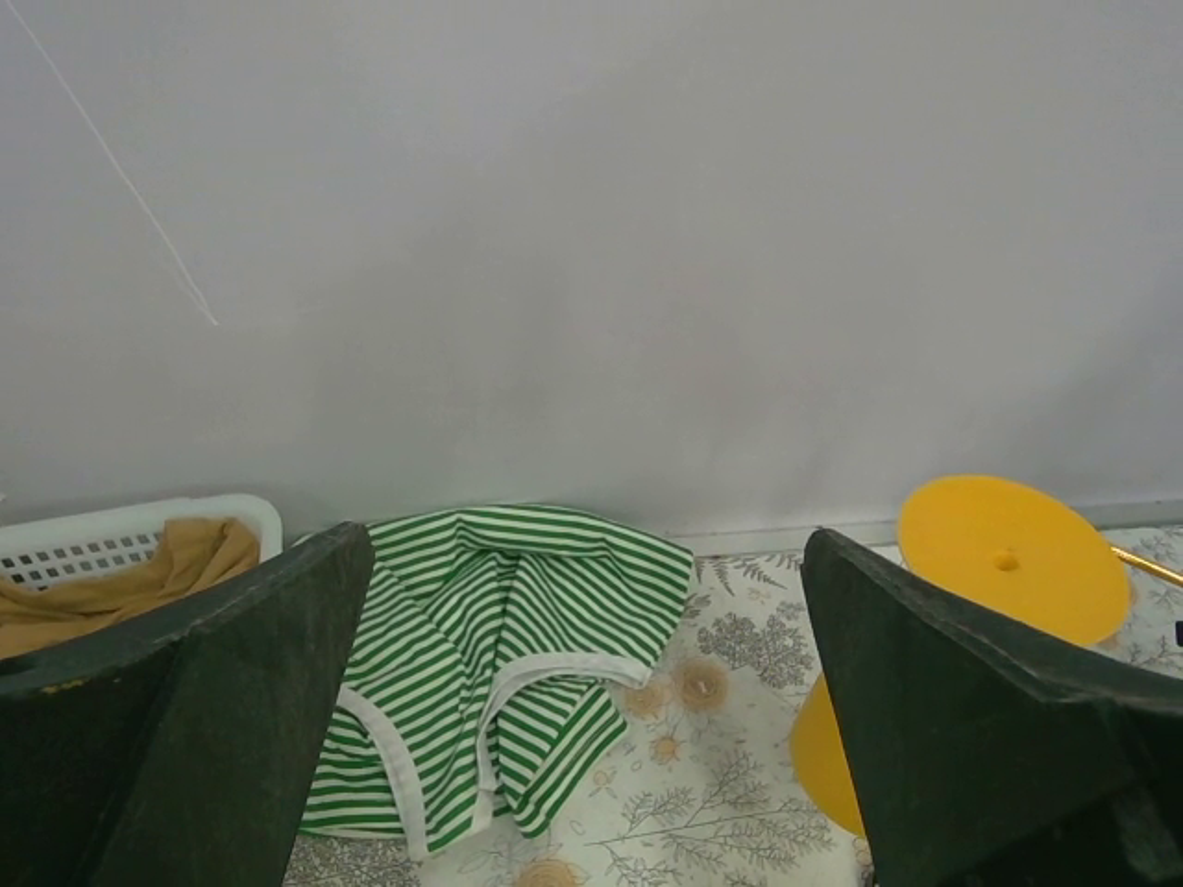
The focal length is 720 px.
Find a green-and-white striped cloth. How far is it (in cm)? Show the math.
Location: (492, 647)
Opposite edges: (466, 837), (543, 507)
Size in pixels = sqrt((543 - 466)^2 + (837 - 507)^2) = 339 px
Physical size: about 23.4 cm
Distance = focal length * physical size / size in pixels = 720 * 23.4 / 339 = 49.7 cm
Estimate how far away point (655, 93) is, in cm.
35.0
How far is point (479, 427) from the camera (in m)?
0.504
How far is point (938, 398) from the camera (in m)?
0.532
